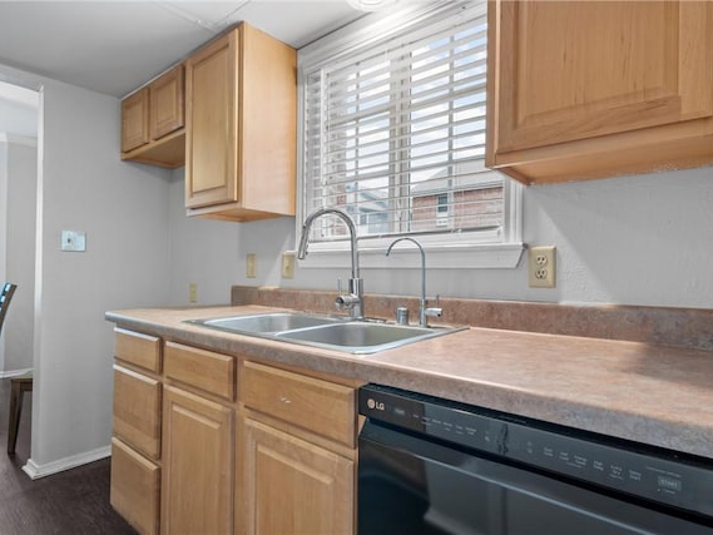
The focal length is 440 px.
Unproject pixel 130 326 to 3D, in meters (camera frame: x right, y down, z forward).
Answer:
(-0.93, 0.24, 1.80)

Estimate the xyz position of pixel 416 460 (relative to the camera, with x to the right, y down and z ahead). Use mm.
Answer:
(118, 379, 860)

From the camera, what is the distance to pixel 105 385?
2.63m

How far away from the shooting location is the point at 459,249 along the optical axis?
1.55 meters

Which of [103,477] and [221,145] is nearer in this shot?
[221,145]

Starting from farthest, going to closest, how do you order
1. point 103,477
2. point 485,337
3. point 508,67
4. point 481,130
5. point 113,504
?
point 103,477, point 113,504, point 481,130, point 485,337, point 508,67

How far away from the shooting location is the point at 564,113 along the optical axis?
3.29ft

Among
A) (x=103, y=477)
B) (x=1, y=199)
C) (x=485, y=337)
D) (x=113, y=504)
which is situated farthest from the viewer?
(x=1, y=199)

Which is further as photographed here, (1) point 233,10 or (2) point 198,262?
(2) point 198,262

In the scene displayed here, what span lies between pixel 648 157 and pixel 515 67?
1.30ft

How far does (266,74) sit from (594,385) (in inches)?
71.8

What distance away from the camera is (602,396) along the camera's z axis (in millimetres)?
704

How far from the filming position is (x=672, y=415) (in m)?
0.62

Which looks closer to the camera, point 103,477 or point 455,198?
point 455,198

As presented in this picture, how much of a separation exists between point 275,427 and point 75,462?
1988 mm

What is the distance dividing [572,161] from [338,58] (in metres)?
1.24

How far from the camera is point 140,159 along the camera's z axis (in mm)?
2733

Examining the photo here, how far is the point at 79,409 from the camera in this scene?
8.28 ft

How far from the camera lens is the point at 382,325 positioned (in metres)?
1.59

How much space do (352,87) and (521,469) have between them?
1.74m

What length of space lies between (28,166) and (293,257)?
3920mm

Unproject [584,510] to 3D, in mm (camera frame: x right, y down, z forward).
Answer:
(346, 369, 666)

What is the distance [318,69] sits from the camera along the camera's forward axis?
2.05 metres
